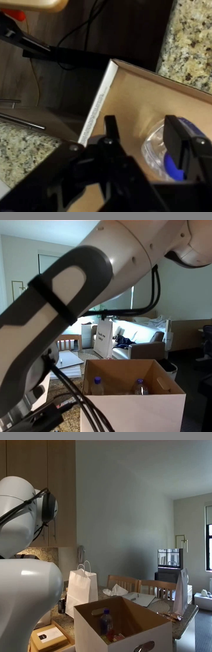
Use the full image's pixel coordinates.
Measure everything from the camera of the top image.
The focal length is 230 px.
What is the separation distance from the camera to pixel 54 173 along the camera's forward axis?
0.099 m

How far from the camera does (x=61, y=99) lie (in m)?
1.340

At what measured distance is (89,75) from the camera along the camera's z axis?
1302 mm

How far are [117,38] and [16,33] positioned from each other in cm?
94.5

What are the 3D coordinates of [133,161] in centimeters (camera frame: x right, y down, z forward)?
(1.2, 2.4, 10.2)

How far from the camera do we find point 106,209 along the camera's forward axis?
84mm

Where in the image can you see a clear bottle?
[154, 151]

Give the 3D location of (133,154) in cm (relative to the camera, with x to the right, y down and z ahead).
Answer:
(4.4, 7.8, 37.8)

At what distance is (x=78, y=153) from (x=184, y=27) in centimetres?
31.8

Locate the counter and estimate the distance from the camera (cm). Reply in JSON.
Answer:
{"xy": [190, 45], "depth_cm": 36.3}

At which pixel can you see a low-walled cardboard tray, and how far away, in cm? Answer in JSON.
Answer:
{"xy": [146, 97], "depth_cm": 37.3}

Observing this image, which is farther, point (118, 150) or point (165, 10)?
point (165, 10)

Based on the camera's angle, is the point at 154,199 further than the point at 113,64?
No

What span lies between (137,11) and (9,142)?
1.051 metres

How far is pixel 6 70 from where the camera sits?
1.426m

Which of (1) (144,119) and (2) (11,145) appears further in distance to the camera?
(2) (11,145)

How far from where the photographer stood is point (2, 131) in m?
0.435

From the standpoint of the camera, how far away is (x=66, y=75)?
133.4 centimetres

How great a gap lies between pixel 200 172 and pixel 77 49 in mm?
1286

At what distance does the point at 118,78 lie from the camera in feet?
1.256
